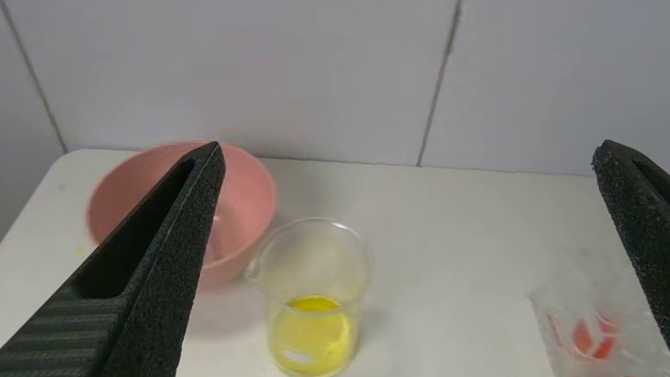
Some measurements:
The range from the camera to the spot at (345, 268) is 0.39 metres.
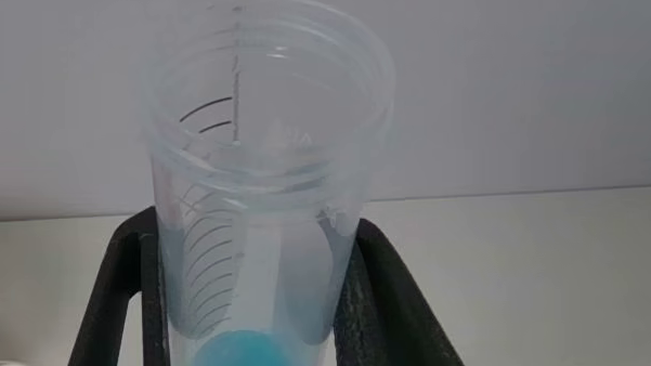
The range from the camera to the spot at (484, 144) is 0.50 metres.
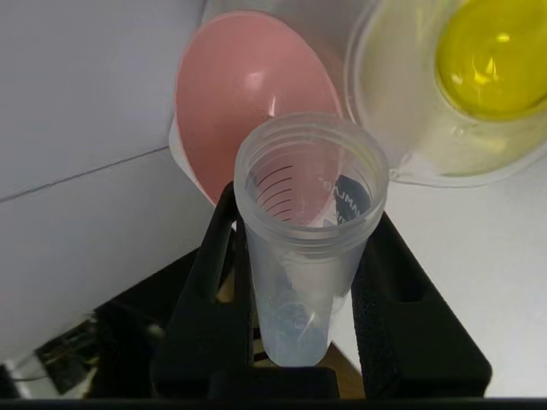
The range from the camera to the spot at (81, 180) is 0.37 metres.
